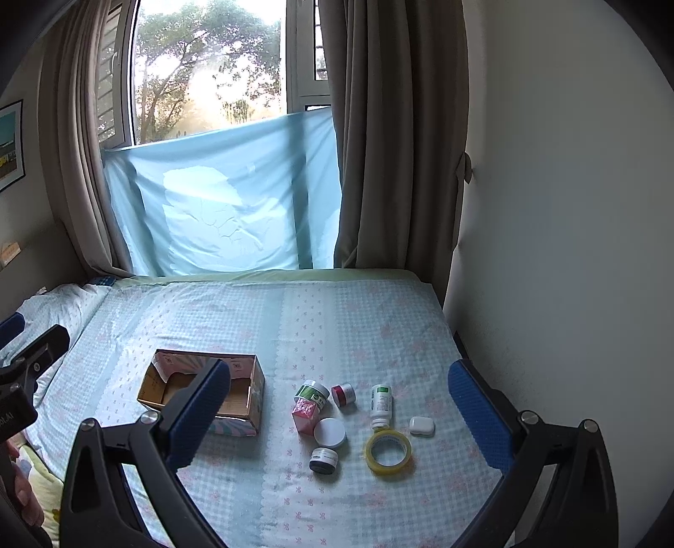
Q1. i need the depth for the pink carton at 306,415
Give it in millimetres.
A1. 471 millimetres

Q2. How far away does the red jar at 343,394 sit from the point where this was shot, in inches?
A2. 22.1 inches

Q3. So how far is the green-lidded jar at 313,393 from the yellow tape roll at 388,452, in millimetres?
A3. 216 millimetres

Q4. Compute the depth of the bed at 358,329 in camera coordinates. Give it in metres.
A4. 0.778 metres

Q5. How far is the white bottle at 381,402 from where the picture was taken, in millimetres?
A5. 537 millimetres

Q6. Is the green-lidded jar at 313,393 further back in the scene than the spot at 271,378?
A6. nope

